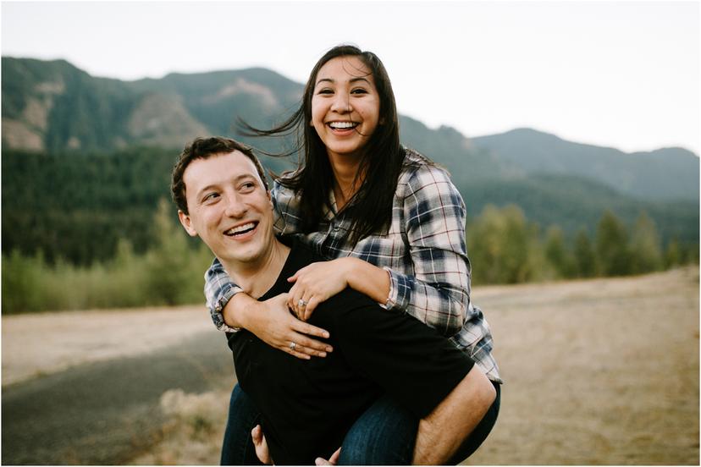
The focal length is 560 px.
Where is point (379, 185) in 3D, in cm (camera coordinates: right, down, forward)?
(12, -20, 238)

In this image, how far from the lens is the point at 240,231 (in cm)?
234

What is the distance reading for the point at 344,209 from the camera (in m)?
2.49

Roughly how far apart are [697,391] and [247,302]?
35.5 ft

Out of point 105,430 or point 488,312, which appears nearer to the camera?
point 105,430

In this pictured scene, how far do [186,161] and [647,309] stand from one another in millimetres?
21328

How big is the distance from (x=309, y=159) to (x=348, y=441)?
1.36 meters

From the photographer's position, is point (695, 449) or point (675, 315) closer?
point (695, 449)

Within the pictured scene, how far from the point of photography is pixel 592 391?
1086 cm

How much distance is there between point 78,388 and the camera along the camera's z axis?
12578 mm

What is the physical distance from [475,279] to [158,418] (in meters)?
43.2

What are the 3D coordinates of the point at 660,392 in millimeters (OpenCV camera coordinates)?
(5662, 2912, 10273)

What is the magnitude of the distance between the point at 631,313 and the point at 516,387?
1070cm

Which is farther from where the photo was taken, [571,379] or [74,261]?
[74,261]

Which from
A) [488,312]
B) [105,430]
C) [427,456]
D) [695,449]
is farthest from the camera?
[488,312]

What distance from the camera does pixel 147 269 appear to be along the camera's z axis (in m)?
36.8

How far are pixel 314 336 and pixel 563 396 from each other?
391 inches

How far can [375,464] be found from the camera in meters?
1.95

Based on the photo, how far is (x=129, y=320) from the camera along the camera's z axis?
82.4 feet

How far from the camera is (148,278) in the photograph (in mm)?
36406

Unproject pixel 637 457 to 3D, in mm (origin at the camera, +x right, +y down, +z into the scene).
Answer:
(3792, 2963, 7449)

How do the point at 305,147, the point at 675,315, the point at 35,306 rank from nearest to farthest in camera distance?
1. the point at 305,147
2. the point at 675,315
3. the point at 35,306

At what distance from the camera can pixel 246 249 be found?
2307 millimetres
